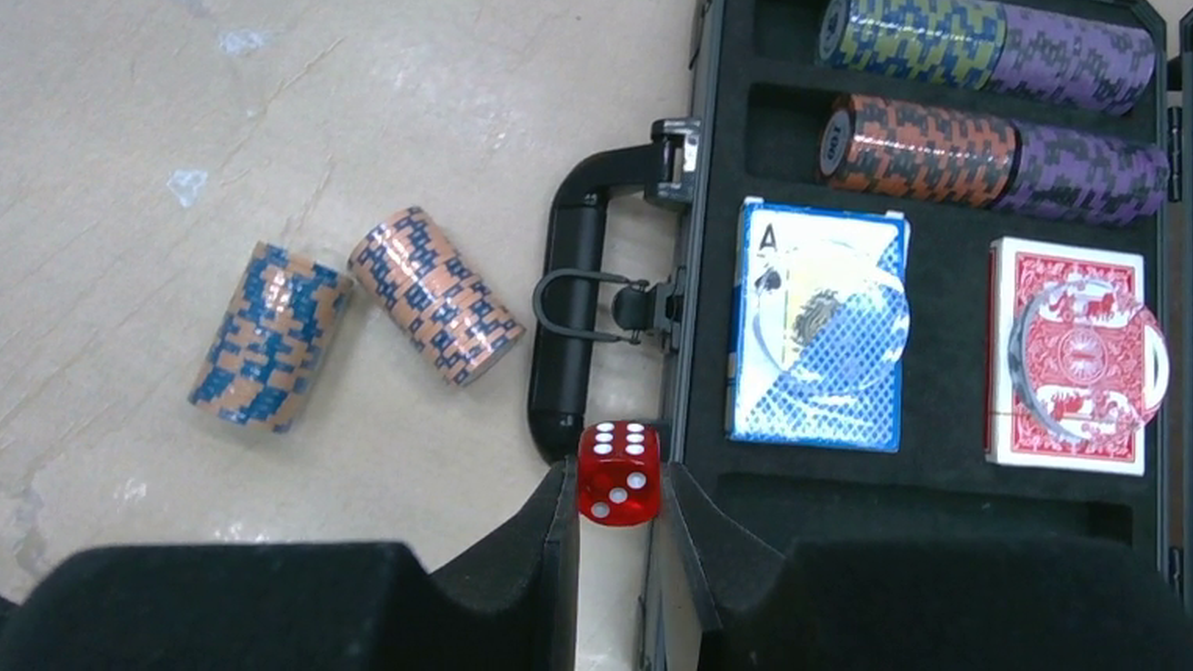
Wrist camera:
**In this image, is the purple roll at (1076, 61) narrower than 70 mm?**
Yes.

**Estimate the distance from the camera to the purple roll at (1076, 61). Answer in millimeters. A rough figure will do.**
278 mm.

**Say the depth of the red die. Answer in millimeters. A rough figure will do.**
148 mm.

**So how far is the purple roll at (1076, 61) from the red die at (621, 444), in millimeters? A rough figure will do.**
263 mm.

